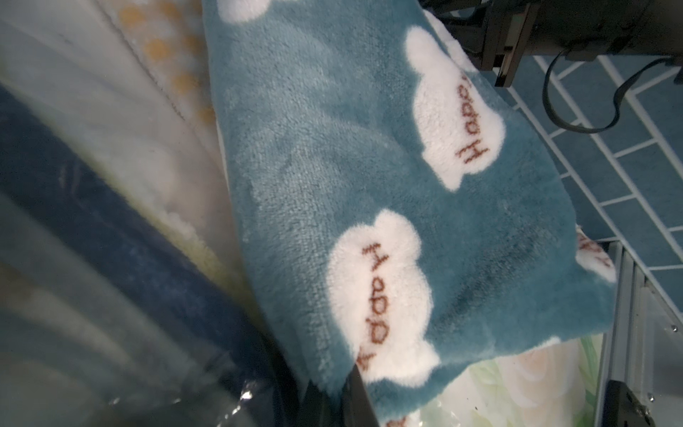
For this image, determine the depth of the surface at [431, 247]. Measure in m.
I'd say 0.115 m.

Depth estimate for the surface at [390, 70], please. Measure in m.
Looks like 0.126 m.

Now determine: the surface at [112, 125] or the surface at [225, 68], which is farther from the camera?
The surface at [112, 125], by depth.

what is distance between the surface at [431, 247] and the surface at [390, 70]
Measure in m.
Around 0.089 m.

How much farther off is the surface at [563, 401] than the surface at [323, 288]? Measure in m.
The surface at [563, 401] sits 0.153 m further back.

